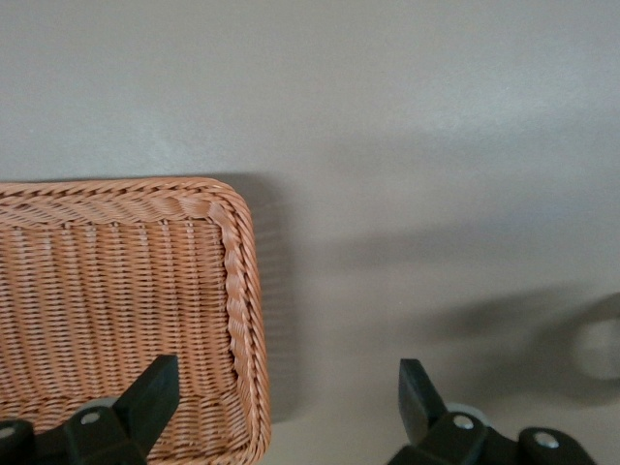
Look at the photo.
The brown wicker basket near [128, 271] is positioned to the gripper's left.
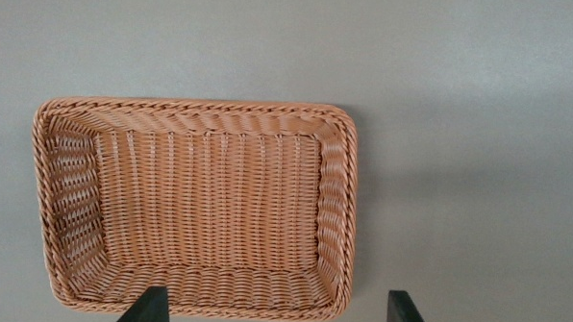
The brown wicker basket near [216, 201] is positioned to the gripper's left.
